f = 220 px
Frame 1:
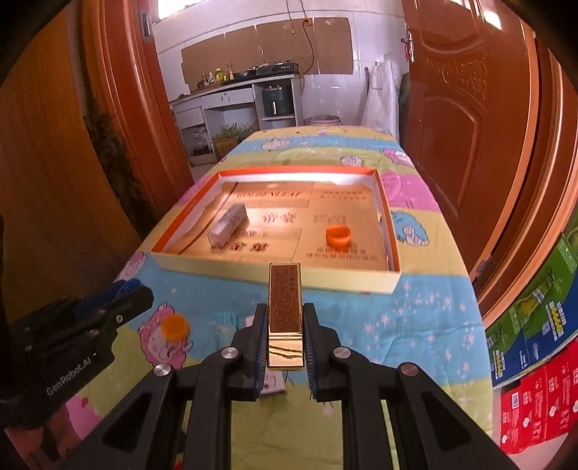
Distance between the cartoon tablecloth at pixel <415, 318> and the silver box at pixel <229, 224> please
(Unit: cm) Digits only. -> 24.9
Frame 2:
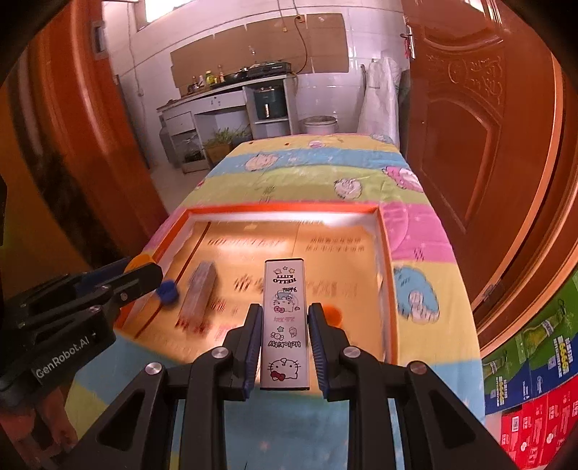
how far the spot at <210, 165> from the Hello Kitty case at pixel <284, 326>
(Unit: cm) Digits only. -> 209.6
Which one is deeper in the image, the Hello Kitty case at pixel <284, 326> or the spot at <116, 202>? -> spot at <116, 202>
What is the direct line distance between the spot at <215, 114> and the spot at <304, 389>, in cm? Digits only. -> 225.6
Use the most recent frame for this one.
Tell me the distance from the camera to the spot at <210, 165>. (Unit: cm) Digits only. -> 188.7
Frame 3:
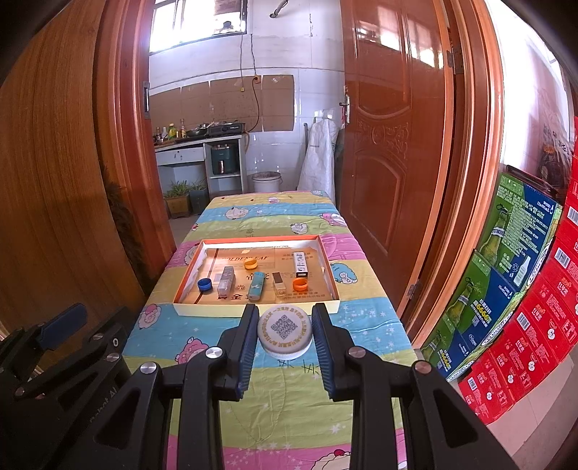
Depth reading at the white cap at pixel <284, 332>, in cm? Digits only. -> 11.0
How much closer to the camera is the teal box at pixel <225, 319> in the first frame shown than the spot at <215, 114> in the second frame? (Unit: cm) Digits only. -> 153.3
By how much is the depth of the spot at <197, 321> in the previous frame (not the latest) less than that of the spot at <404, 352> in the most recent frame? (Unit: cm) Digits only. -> 8.7
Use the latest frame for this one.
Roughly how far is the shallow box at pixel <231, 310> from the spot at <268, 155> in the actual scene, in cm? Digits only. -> 220.9
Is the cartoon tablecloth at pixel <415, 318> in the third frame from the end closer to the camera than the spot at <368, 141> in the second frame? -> Yes.
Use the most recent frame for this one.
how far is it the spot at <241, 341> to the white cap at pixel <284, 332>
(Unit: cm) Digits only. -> 2.9
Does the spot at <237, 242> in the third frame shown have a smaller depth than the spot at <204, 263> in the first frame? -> No.
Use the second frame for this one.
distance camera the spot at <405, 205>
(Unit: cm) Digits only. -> 31.9
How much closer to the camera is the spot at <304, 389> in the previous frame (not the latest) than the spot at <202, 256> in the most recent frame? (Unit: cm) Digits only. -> 42.8
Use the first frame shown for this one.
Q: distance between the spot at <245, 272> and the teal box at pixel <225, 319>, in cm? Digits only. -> 5.5
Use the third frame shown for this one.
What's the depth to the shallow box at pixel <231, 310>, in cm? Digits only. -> 36.3
